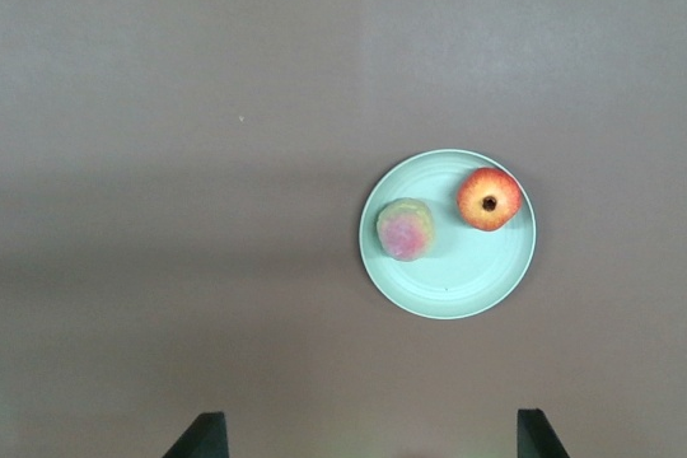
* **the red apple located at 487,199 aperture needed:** 7.3cm.
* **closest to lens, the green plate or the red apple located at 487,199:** The red apple.
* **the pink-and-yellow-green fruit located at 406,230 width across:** 6.9cm.
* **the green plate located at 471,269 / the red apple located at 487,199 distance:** 13.1cm.
